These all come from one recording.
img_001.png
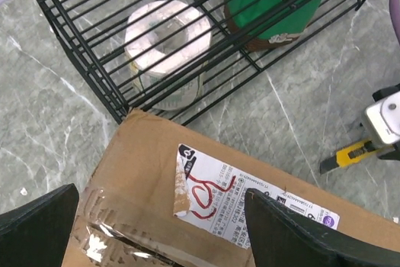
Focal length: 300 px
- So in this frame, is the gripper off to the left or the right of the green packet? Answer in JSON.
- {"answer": "left"}
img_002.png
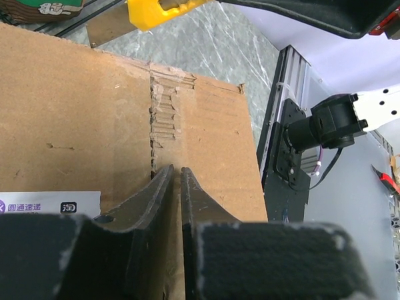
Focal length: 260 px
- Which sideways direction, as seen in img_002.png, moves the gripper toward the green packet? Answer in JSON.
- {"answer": "left"}
